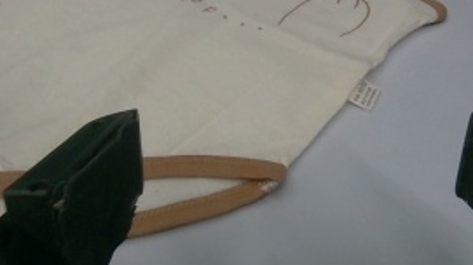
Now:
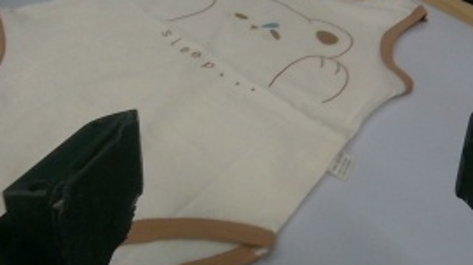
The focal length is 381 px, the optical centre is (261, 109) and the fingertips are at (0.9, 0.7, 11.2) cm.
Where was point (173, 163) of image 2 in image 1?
[168, 102]
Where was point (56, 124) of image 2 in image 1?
[43, 72]
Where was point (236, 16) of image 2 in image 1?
out of view
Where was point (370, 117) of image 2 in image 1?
[398, 45]
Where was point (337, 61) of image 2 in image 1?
out of view
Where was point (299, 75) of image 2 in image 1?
[313, 12]
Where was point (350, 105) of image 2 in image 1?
[373, 36]
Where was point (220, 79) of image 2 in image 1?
[223, 21]
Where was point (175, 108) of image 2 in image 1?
[173, 51]
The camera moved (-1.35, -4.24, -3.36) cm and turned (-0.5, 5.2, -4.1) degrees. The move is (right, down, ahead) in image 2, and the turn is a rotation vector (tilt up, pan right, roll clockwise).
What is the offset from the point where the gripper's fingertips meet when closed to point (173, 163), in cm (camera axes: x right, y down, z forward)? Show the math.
In image 1: (168, 102)
Lens distortion: small
Without the rotation = (168, 102) rotated by (0.5, -5.2, 4.1) degrees = (131, 90)
Disparity in y = 90 - 163 = -73 px
Pixels from centre = 90 - 109 = -19 px
Depth = (focal length * move down - pixels from centre * move ahead) / disparity = (381 * (-4.24) - (-19) * (-3.36)) / (-73) = (-1615.44 - 63.84) / (-73) = -1679.28 / (-73) = 23.0 cm
Right of the camera = (x - centre x) * depth / focal length = (173 - 261) * 23.0 / 381 = -5.3 cm
Down from the camera = (y - centre y) * depth / focal length = (163 - 109) * 23.0 / 381 = 3.3 cm
Offset = (right, down, depth) - fingertips = (-5.3, 3.3, 23.0) - (0.9, 0.7, 11.2) = (-6.2, 2.6, 11.8) cm
Between the fingers? no
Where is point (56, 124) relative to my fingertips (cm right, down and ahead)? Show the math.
In image 1: (43, 72)
Lens distortion: small
Without the rotation = (43, 72) rotated by (0.5, -5.2, 4.1) degrees = (-2, 49)
Disparity in y = 49 - 124 = -75 px
Pixels from centre = 49 - 109 = -60 px
Depth = (focal length * move down - pixels from centre * move ahead) / disparity = (381 * (-4.24) - (-60) * (-3.36)) / (-75) = (-1615.44 - 201.6) / (-75) = -1817.04 / (-75) = 24.2 cm
Right of the camera = (x - centre x) * depth / focal length = (56 - 261) * 24.2 / 381 = -13.0 cm
Down from the camera = (y - centre y) * depth / focal length = (124 - 109) * 24.2 / 381 = 1.0 cm
Offset = (right, down, depth) - fingertips = (-13.0, 1.0, 24.2) - (0.9, 0.7, 11.2) = (-13.9, 0.3, 13.0) cm
Between the fingers? no
